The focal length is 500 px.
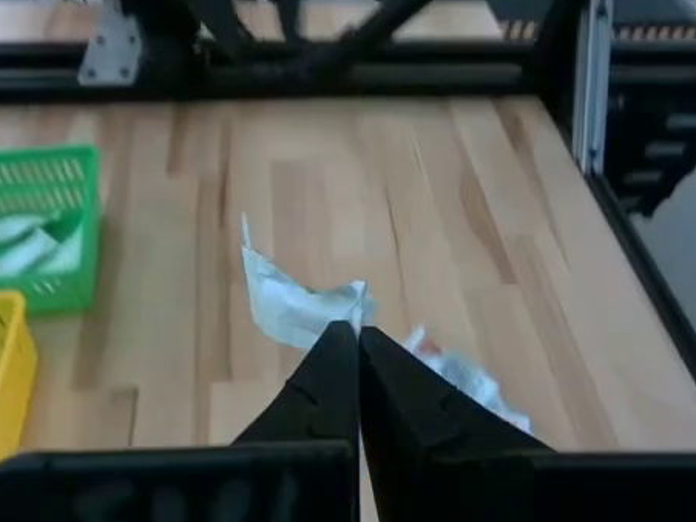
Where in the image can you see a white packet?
(300,301)

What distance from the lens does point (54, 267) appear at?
33.8cm

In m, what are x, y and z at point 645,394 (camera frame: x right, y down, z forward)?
(0.192, 0.087, 0.335)

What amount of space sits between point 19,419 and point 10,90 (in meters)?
0.311

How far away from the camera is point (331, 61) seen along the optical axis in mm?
457

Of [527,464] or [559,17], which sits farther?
[559,17]

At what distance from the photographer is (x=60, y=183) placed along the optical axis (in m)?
0.353

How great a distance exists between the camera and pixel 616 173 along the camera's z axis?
609 mm

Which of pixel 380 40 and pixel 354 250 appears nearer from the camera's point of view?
pixel 354 250

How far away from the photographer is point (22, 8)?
0.513m

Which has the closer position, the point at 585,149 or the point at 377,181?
the point at 377,181

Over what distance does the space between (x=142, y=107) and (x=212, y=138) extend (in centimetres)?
8.0

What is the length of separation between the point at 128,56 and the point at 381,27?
0.234m

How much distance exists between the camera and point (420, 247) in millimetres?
387

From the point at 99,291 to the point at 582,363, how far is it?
33.3 cm

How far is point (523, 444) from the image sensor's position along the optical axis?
61 mm

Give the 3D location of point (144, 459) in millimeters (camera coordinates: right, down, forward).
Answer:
(-14, 14, 34)

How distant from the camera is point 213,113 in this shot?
0.455 meters
